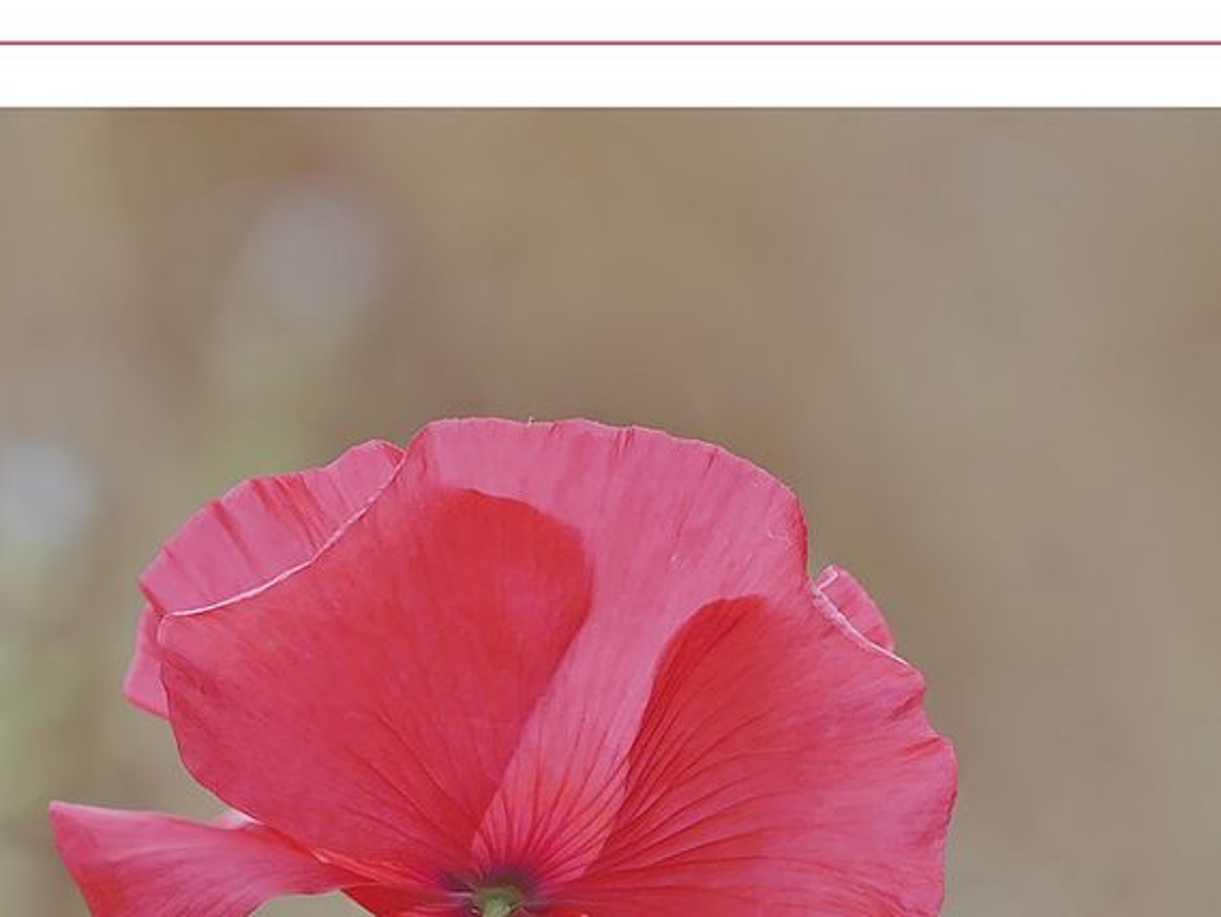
Operator: The poppy petal at pixel [639, 583]: how wide (cm)?
Robot: ~4.0 cm
Operator: I need the actual distance from the poppy petal at pixel [639, 583] to the red poppy flower at pixel [534, 735], not the on-screen one. (Unit: cm)
Robot: ~1.7 cm
